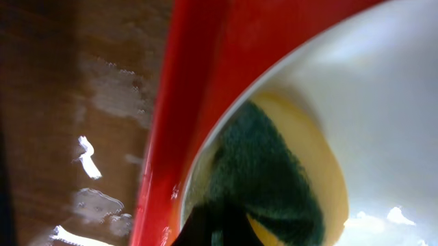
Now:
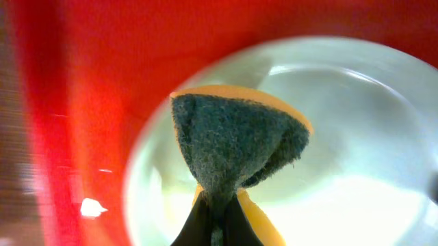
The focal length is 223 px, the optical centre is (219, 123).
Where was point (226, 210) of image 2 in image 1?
on the gripper
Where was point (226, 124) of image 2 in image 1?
moved
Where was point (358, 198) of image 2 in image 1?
out of view
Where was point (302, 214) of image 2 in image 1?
out of view
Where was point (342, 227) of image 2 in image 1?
out of view
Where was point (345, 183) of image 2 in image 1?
out of view
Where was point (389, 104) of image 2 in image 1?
out of view
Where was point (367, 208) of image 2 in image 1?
out of view
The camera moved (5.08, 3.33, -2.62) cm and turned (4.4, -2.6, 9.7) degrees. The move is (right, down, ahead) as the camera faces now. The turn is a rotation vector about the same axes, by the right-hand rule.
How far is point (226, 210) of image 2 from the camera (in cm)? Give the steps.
Match in image 1: it moves with the camera, so can't triangulate
Depth ~ 7.3 cm
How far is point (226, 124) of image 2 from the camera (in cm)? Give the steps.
Match in image 1: it moved, so can't triangulate
Depth ~ 7.5 cm
